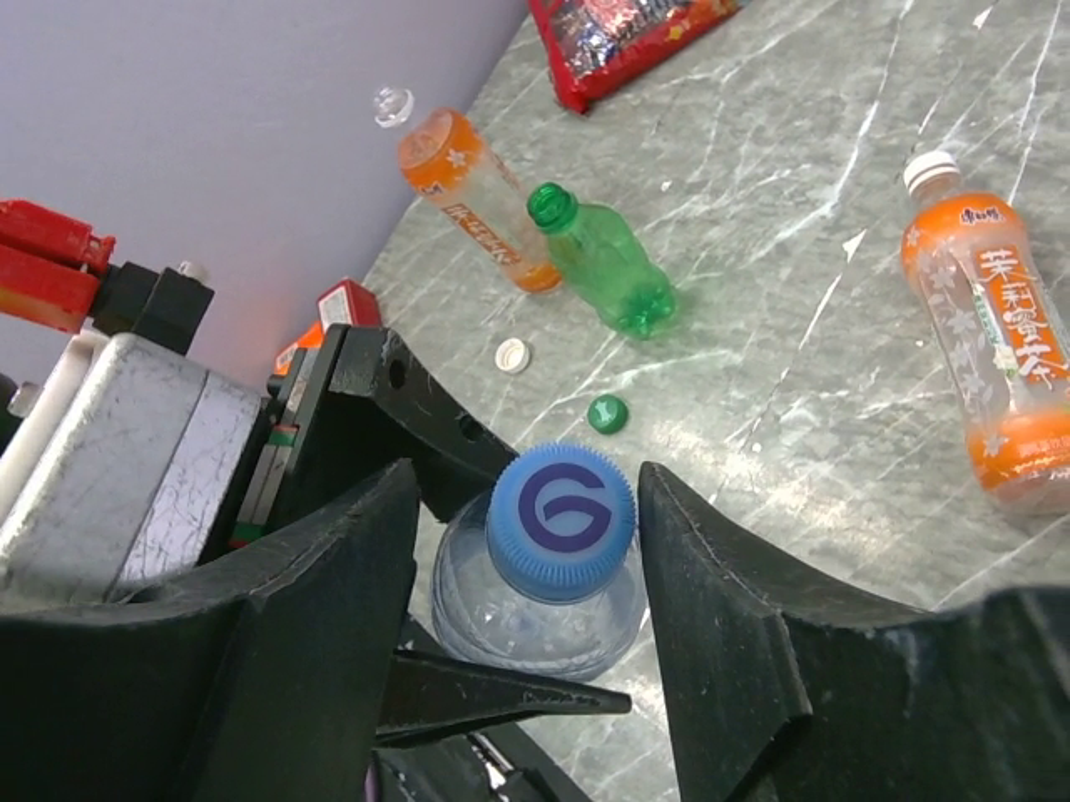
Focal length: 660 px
Q1. Would the orange bottle at pixel (477,201) have a bigger row number than the blue cap at pixel (562,522) in an image array where row 0 is the top?
A1. no

Q2. A gripper starting at the camera moves straight at a fixed speed. Which of the blue cap at pixel (562,522) or the orange bottle at pixel (477,201) takes more time to reach?
A2. the orange bottle

